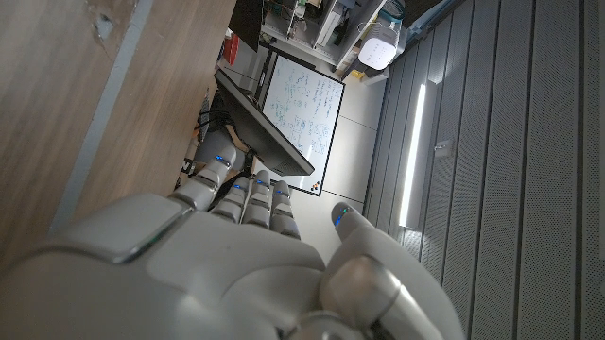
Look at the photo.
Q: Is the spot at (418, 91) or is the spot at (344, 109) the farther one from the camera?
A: spot at (344, 109)
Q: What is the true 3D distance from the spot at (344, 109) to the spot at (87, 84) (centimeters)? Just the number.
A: 271
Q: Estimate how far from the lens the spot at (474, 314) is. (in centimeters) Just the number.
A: 122
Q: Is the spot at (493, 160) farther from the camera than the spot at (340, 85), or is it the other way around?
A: spot at (340, 85)
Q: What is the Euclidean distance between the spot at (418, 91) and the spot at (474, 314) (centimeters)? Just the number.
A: 188
